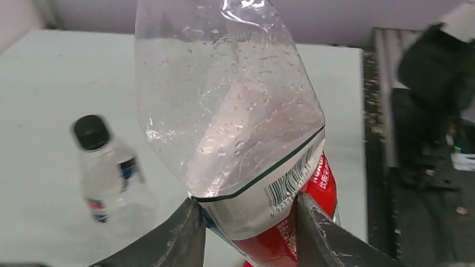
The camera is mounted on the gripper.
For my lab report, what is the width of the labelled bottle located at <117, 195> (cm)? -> 5.9 centimetres
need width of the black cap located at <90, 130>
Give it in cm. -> 2.7 centimetres
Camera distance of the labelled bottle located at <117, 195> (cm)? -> 34.9 centimetres
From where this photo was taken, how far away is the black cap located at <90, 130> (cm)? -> 31.3 centimetres
